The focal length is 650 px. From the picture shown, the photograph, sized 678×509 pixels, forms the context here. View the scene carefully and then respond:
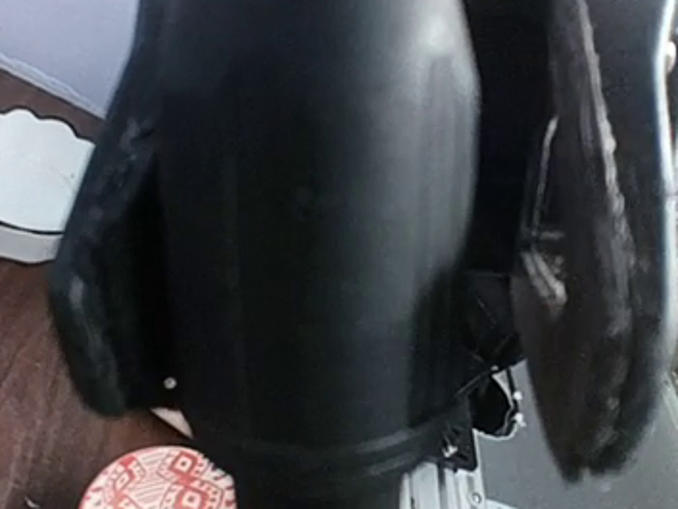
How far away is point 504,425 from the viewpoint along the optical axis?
597 millimetres

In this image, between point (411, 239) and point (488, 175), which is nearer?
point (411, 239)

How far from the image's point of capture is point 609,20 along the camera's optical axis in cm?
6.3

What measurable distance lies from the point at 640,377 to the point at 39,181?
508mm

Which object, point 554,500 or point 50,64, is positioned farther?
point 50,64

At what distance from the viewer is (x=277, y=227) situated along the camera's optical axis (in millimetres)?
47

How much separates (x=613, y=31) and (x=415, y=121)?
31 mm

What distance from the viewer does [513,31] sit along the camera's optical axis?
0.102 meters

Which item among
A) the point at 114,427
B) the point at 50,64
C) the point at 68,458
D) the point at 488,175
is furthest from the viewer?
the point at 50,64

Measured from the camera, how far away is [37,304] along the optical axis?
406mm

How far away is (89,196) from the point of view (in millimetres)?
49

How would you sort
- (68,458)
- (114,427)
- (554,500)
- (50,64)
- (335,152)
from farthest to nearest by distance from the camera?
1. (50,64)
2. (554,500)
3. (114,427)
4. (68,458)
5. (335,152)

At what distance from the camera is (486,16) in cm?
10.0

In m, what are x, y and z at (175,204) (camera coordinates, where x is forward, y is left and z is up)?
(0.050, 0.013, 0.004)

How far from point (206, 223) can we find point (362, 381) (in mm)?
18

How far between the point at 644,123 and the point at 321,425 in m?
0.038

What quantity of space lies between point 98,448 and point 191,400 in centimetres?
34.6

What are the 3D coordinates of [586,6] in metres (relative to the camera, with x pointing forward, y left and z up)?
(0.064, -0.028, 0.027)

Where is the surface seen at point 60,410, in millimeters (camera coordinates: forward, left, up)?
(362, 169, -96)

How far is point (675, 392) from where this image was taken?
0.907m

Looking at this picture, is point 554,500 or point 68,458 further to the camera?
point 554,500

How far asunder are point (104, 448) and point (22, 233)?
0.150 metres

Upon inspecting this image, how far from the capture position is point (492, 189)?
11.6 centimetres
